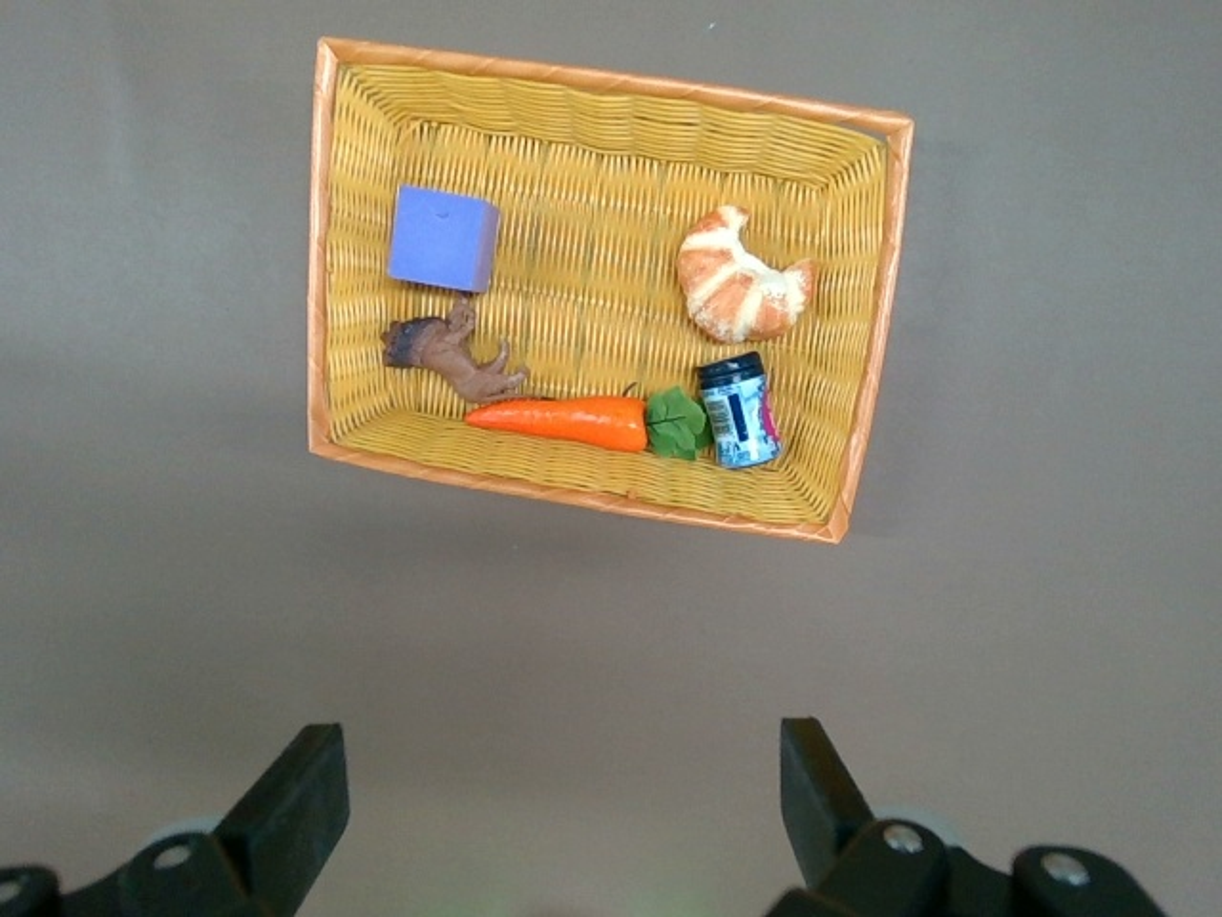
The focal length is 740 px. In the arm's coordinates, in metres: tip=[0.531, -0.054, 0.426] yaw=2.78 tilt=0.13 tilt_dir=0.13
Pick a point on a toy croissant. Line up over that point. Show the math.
Toy croissant: at (739, 300)
Where the gripper would land: (654, 448)
Offset right in the image ≈ 0.060 m
Offset up in the image ≈ 0.106 m
Image right, in the arm's axes = (cos(yaw), sin(yaw)) = (cos(2.78), sin(2.78)) = (-0.935, 0.354)
Image up, in the arm's axes = (-sin(yaw), cos(yaw)) = (-0.354, -0.935)
Move = offset right · image right + offset up · image up = 0.060 · (-0.935, 0.354) + 0.106 · (-0.354, -0.935) = (-0.094, -0.078) m
Target = tip + move = (0.531, -0.054) + (-0.094, -0.078) = (0.437, -0.132) m
Distance to move = √((-0.094)² + (-0.078)²) = 0.122 m
Lined up to begin with (within 0.02 m)? 0.122 ≥ 0.02, so no
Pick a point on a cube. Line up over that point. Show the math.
Cube: at (443, 239)
Where the gripper would land: (654, 448)
Offset right in the image ≈ -0.142 m
Offset up in the image ≈ 0.150 m
Image right, in the arm's axes = (cos(yaw), sin(yaw)) = (cos(2.78), sin(2.78)) = (-0.935, 0.354)
Image up, in the arm's axes = (-sin(yaw), cos(yaw)) = (-0.354, -0.935)
Move = offset right · image right + offset up · image up = -0.142 · (-0.935, 0.354) + 0.150 · (-0.354, -0.935) = (0.080, -0.191) m
Target = tip + move = (0.531, -0.054) + (0.080, -0.191) = (0.611, -0.245) m
Distance to move = √(0.080² + (-0.191)²) = 0.207 m
Lined up to begin with (within 0.02 m)? 0.207 ≥ 0.02, so no
